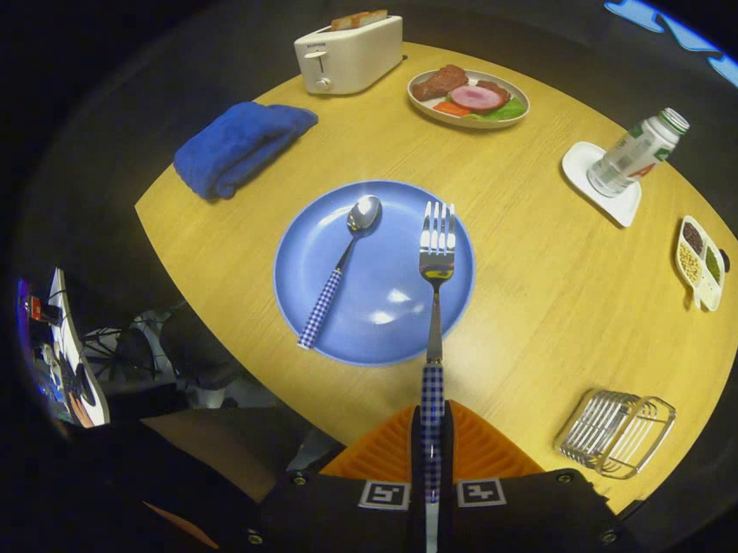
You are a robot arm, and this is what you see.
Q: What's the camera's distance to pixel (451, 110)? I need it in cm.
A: Its depth is about 34.3 cm.
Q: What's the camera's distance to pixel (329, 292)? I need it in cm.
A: Its depth is about 26.7 cm.
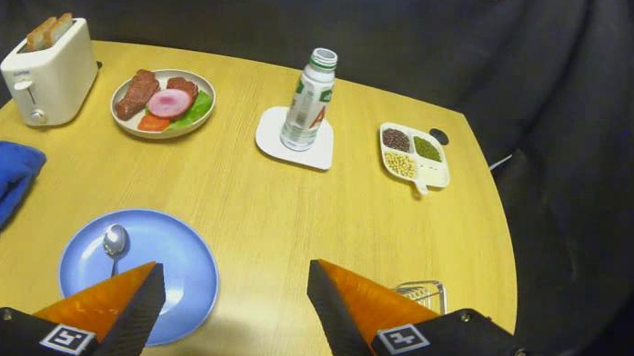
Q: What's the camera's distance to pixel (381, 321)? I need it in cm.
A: Its depth is about 9.7 cm.
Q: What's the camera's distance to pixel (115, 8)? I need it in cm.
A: Its depth is about 45.3 cm.
